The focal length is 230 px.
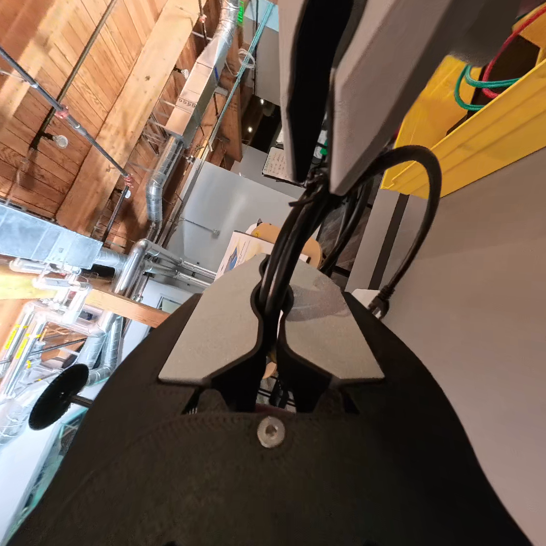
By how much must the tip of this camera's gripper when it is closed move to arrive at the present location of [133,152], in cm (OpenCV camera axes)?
(-215.5, -185.0, 338.9)

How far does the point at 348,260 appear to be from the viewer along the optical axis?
9.289 feet

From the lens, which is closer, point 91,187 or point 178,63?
point 91,187

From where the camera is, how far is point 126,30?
269.0 cm

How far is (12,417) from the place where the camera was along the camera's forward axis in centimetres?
225.1

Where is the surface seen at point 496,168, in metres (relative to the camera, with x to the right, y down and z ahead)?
(0.313, -0.146, 0.320)

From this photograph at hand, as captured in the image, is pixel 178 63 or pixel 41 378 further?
pixel 178 63

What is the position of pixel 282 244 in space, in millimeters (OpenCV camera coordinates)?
(3, -10, 77)

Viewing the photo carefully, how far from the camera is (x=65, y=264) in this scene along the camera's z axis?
6.709 feet

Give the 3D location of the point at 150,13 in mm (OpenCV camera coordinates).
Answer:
(-1560, -3299, 2912)

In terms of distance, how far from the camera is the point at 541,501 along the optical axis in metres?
0.175

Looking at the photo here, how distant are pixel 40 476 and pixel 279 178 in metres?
4.910

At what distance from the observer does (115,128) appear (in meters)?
2.860

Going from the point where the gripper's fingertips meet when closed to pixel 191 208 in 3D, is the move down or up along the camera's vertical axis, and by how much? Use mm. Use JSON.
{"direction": "up", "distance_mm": 1330}

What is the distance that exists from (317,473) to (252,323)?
0.147ft

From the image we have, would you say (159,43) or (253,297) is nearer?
(253,297)

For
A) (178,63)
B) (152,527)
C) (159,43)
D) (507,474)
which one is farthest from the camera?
(178,63)

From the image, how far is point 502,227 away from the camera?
28.5 cm

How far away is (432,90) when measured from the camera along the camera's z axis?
1.415ft

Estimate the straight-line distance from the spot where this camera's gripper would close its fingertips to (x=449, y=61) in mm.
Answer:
513

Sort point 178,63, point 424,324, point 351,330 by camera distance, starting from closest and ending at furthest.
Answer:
point 351,330
point 424,324
point 178,63

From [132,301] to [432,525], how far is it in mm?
3146

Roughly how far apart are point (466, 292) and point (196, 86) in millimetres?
4193

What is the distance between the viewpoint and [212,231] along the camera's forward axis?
15.296ft

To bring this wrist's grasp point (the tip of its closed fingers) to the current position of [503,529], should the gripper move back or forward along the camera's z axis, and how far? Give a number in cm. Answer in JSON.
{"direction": "back", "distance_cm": 10.3}

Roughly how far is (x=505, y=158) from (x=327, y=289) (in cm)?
38.1

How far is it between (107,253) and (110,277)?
1.116m
